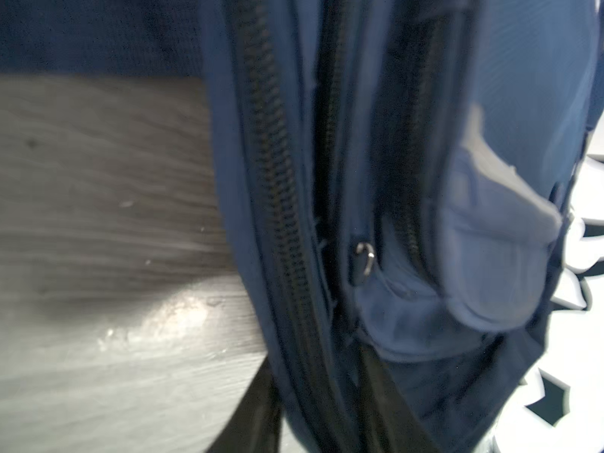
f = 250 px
Question: How far does the camera sit from the surface at (x=55, y=46)?
Answer: 0.07 m

Question: Next, the distance between the surface at (x=82, y=28) and the surface at (x=222, y=307).
Answer: 0.10 m

Question: If I'm looking through this camera, how far away is the surface at (x=85, y=366)?
Answer: 0.10 m

Question: I'd like the distance from the camera to the surface at (x=222, y=307).
Answer: 0.12 m

Question: depth of the surface at (x=135, y=188)
Answer: 0.09 m

Question: Which has the larger depth value, the surface at (x=577, y=416) or the surface at (x=134, y=238)?
Answer: the surface at (x=577, y=416)

Question: Can you tell how far the surface at (x=82, y=28) is from the camera?
Answer: 0.07 m

